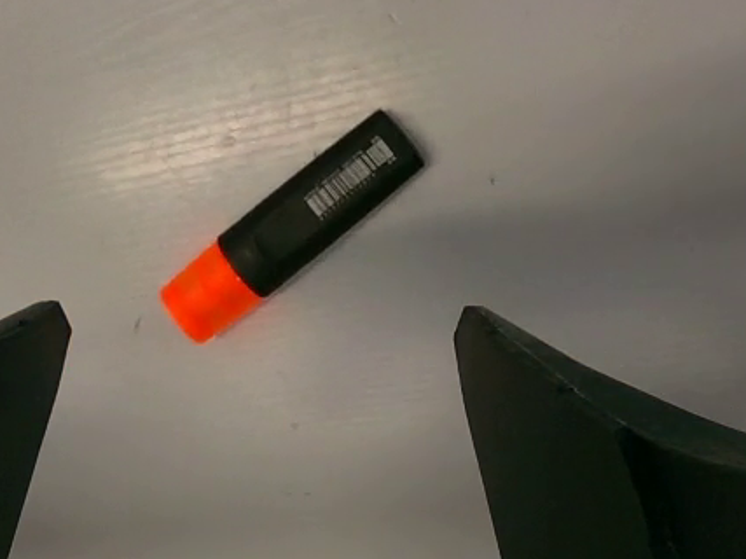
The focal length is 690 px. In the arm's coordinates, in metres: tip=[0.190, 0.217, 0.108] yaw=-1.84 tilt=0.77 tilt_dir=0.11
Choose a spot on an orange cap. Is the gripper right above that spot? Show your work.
Orange cap: pixel (208, 297)
Spot straight below the gripper: (362, 248)
Offset right in the image ≈ -0.051 m
Offset up in the image ≈ -0.018 m
Image right, in the arm's axes = (cos(yaw), sin(yaw)) = (cos(-1.84), sin(-1.84)) = (-0.266, -0.964)
Image up, in the arm's axes = (-sin(yaw), cos(yaw)) = (0.964, -0.266)
Move = offset right · image right + offset up · image up = -0.051 · (-0.266, -0.964) + (-0.018) · (0.964, -0.266) = (-0.004, 0.054) m
Target = tip + move = (0.190, 0.217) + (-0.004, 0.054) = (0.186, 0.271) m
Distance to move = √((-0.004)² + 0.054²) = 0.054 m
Lined up (within 0.02 m)? 0.054 ≥ 0.02, so no
